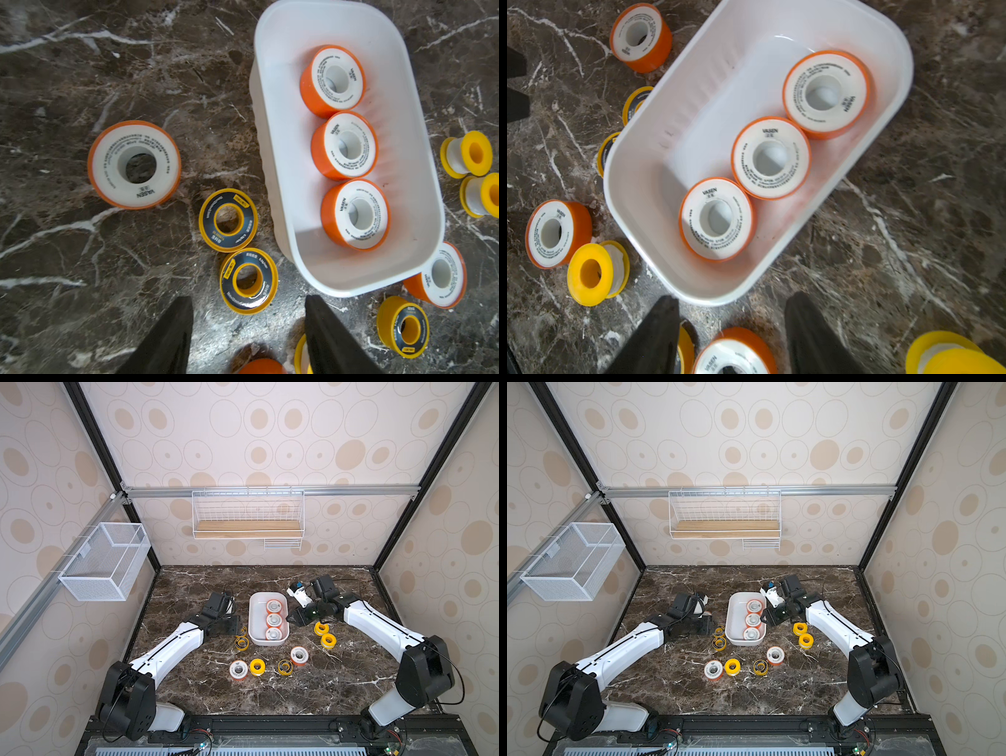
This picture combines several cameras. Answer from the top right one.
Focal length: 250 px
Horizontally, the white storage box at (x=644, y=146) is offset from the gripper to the left.
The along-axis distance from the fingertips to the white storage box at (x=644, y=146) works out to 16.2 cm.
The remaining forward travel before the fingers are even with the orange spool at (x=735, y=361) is 5.2 cm.
